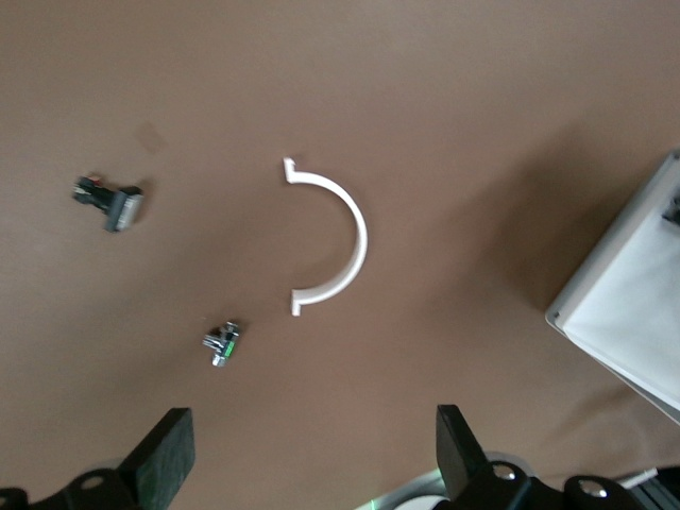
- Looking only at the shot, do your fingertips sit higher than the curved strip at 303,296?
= no
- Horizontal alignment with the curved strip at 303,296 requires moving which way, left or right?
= left
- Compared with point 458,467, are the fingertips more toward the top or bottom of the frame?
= top
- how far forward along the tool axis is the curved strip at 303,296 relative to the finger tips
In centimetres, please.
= 35.7
